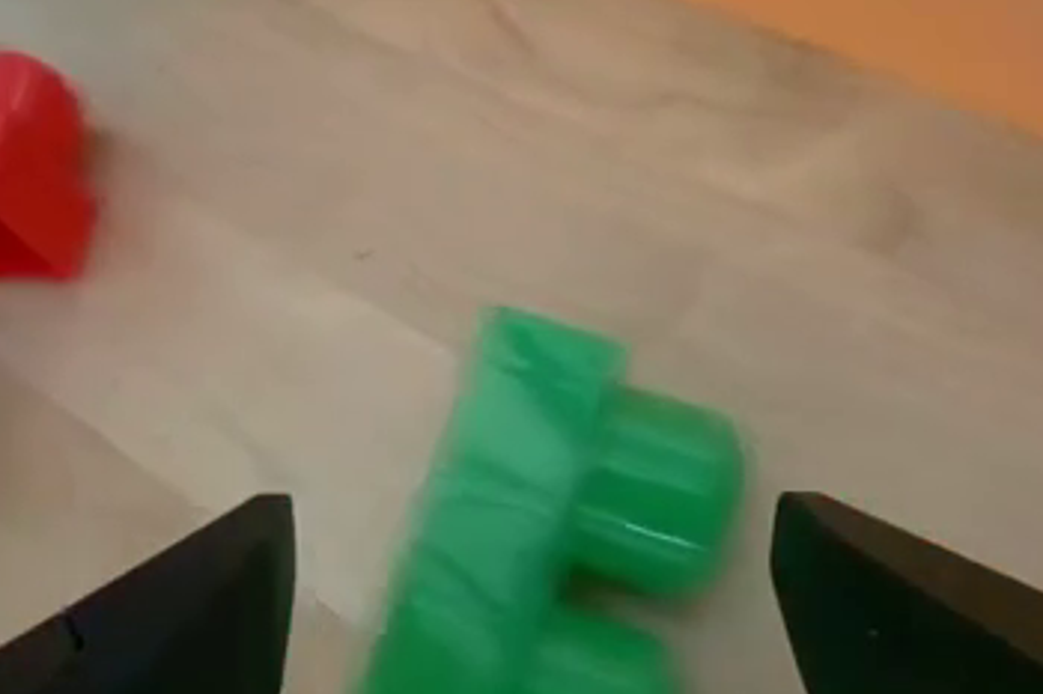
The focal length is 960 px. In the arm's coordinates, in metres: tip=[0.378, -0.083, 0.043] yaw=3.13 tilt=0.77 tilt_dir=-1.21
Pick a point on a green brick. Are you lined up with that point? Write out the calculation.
Green brick: at (543, 555)
Where the gripper would land, going straight down: (561, 548)
Gap right in the picture ≈ -0.002 m
Gap up in the picture ≈ -0.001 m
Picture right, in the arm's axes = (cos(yaw), sin(yaw)) = (cos(3.13), sin(3.13)) = (-1.000, 0.012)
Picture up, in the arm's axes = (-sin(yaw), cos(yaw)) = (-0.012, -1.000)
Move = gap right × picture right + gap up × picture up = -0.002 × (-1.000, 0.012) + (-0.001) × (-0.012, -1.000) = (0.002, 0.001) m
Target = tip + move = (0.378, -0.083) + (0.002, 0.001) = (0.380, -0.082) m
Distance to move = √(0.002² + 0.001²) = 0.002 m
Lined up (within 0.02 m)? 0.002 < 0.02, so yes
